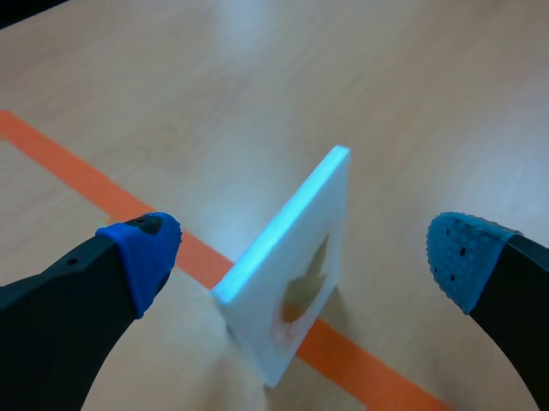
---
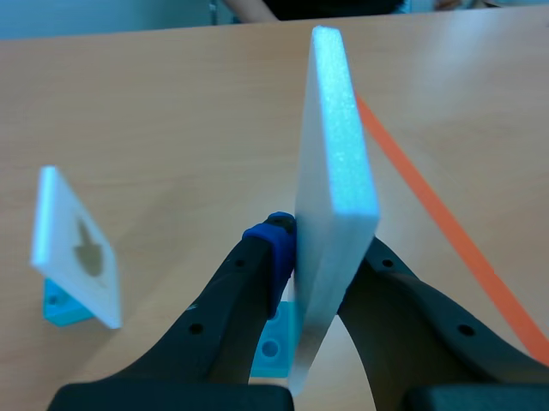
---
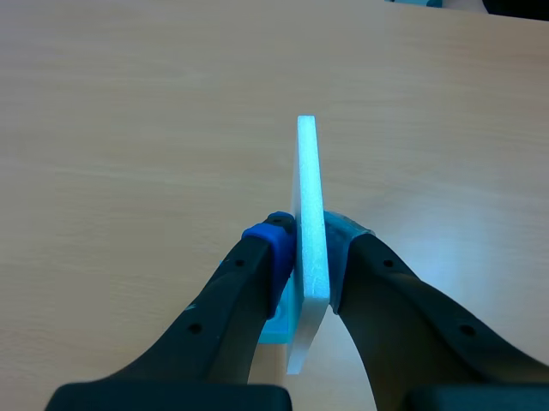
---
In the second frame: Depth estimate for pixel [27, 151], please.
about 30.5 cm
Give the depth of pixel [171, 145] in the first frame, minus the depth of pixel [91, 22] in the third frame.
-6.7 cm
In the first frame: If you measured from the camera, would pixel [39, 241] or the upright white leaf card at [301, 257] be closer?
the upright white leaf card at [301, 257]
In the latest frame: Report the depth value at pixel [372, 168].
about 23.8 cm
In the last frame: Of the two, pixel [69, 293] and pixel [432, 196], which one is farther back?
pixel [432, 196]
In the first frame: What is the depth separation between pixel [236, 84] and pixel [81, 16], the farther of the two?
about 9.4 cm
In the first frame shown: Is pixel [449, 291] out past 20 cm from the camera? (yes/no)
no
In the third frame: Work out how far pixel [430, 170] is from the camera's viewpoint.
about 24.2 cm
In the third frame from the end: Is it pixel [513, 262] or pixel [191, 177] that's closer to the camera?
pixel [513, 262]
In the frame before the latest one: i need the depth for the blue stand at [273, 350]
about 13.7 cm
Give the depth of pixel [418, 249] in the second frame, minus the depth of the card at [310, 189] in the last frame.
17.6 cm
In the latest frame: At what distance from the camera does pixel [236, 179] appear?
about 22.4 cm
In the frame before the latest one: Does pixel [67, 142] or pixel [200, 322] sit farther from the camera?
pixel [67, 142]
